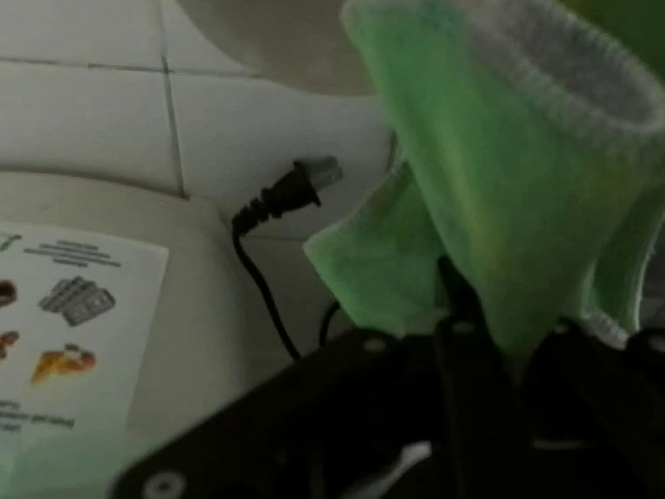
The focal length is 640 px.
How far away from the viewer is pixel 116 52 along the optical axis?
0.941ft

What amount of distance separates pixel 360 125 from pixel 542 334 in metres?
0.21

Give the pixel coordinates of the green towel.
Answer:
[493,176]

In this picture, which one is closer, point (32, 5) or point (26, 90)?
point (32, 5)

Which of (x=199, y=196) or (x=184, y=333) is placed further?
(x=199, y=196)

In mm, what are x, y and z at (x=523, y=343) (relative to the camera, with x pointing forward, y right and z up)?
(121, 37, -18)

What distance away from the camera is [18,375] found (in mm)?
248

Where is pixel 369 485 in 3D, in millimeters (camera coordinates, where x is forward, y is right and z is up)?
(119, 7, -44)

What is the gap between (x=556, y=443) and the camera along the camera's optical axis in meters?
0.10

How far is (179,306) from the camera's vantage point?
296 millimetres

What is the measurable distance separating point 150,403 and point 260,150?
138 millimetres

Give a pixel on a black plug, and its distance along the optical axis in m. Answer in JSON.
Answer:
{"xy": [292, 190], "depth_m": 0.323}

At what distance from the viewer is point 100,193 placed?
32.8cm

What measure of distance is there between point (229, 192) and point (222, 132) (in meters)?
0.04

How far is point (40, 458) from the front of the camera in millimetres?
207

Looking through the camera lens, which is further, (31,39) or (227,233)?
(227,233)

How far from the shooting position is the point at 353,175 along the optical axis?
34.3 centimetres

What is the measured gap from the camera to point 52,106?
0.31 meters

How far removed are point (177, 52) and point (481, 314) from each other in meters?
0.21
